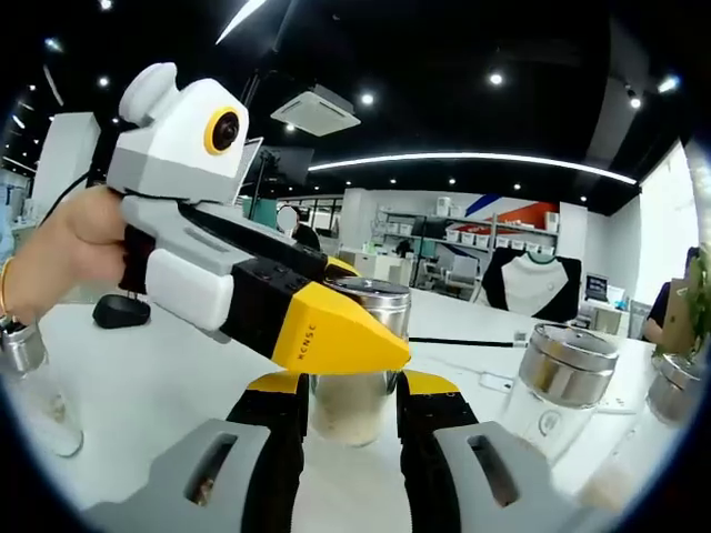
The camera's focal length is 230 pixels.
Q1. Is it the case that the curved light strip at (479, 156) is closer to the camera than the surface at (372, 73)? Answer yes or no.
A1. no

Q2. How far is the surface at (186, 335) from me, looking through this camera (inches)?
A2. 9.6 in

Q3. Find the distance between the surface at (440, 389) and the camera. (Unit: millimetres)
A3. 81 mm

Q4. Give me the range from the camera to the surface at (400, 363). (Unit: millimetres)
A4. 79 mm

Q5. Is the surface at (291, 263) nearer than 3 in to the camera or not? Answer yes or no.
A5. no

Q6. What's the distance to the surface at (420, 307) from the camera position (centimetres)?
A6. 63.5 cm

